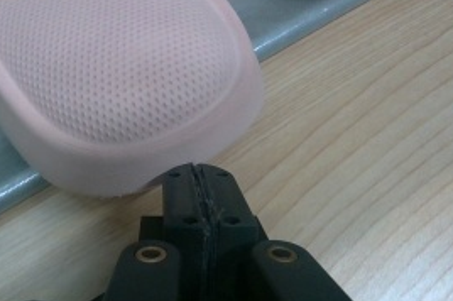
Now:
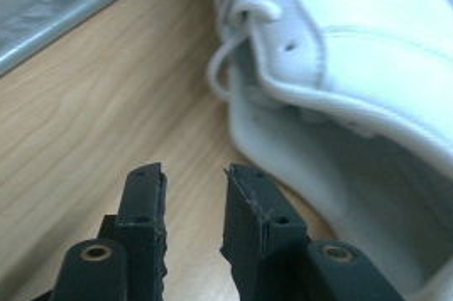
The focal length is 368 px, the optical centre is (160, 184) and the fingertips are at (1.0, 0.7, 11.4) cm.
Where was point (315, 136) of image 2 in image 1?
out of view
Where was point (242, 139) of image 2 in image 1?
out of view
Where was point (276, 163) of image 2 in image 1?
out of view
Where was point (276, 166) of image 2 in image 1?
out of view
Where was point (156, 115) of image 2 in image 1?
out of view
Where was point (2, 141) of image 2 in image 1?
[424, 30]
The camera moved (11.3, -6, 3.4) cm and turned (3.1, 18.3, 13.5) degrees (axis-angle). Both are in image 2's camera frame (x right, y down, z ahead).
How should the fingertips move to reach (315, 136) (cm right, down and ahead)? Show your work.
Same point in image 1: out of view, so can't triangulate
Depth by eye ≈ 18.6 cm
Right of the camera = (x - centre x) * depth / focal length = (315 - 160) * 18.6 / 368 = 7.8 cm
Down from the camera = (y - centre y) * depth / focal length = (136 - 184) * 18.6 / 368 = -2.4 cm
From the fingertips = (right, down, depth) - fingertips = (7.8, -2.4, 18.6) - (1.0, 0.7, 11.4) = (6.8, -3.1, 7.2) cm
Would closing now pinch that exact spot? no
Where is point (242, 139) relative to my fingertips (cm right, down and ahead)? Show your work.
Same point in image 1: out of view, so can't triangulate
Depth by eye ≈ 16.5 cm
Right of the camera = (x - centre x) * depth / focal length = (242 - 160) * 16.5 / 368 = 3.7 cm
Down from the camera = (y - centre y) * depth / focal length = (139 - 184) * 16.5 / 368 = -2.0 cm
From the fingertips = (right, down, depth) - fingertips = (3.7, -2.0, 16.5) - (1.0, 0.7, 11.4) = (2.7, -2.7, 5.1) cm
Would closing now pinch that exact spot? no
